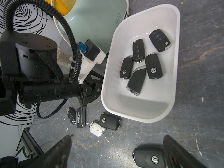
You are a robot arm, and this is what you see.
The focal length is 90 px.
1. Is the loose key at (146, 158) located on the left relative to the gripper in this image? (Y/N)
N.
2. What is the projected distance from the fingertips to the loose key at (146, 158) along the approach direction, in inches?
1.8
